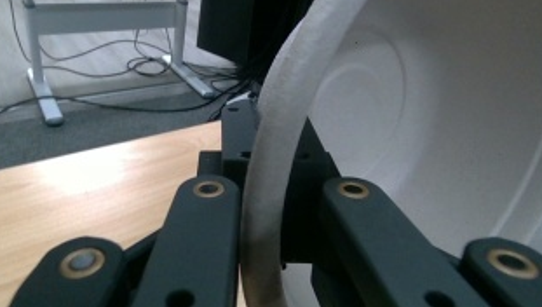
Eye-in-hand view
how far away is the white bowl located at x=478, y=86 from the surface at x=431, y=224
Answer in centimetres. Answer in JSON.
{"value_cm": 6.8}
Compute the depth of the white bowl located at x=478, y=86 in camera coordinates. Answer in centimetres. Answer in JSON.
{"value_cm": 18.2}
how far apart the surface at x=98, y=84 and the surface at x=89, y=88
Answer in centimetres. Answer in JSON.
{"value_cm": 5.8}
